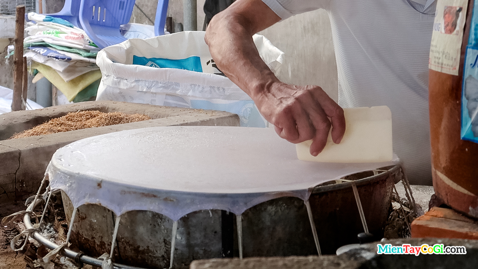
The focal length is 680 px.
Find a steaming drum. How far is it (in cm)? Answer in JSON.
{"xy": [209, 195], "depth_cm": 88.7}
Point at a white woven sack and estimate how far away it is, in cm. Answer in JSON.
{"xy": [175, 78], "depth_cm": 166.1}
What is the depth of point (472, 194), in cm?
80.2
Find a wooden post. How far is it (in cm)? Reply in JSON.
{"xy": [18, 59], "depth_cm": 218.8}
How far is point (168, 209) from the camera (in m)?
0.893
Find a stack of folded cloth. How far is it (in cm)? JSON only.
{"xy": [61, 56], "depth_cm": 221.5}
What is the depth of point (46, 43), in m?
2.362
